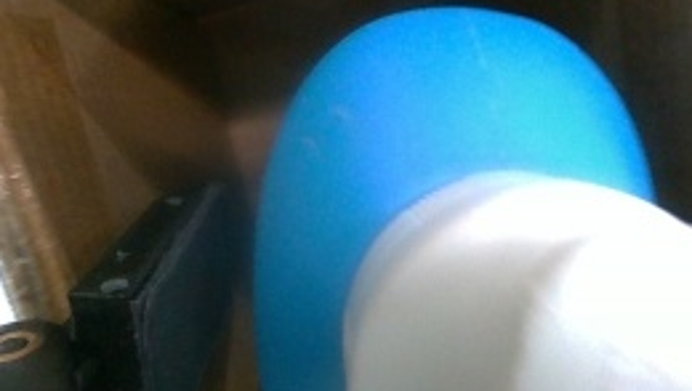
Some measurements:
(1) Say whether the box seen at <49, 65> is located less than 22 centimetres from the camera that shot this.
Solution: yes
(2) camera to pixel <645, 121> distance pls
Solution: 9.8 centimetres
(3) Depth-wise, which is further back, pixel <634, 38> or pixel <216, 65>?
Solution: pixel <216, 65>
(4) Which has the larger distance to the camera, pixel <81, 54> or pixel <203, 99>?
Solution: pixel <203, 99>
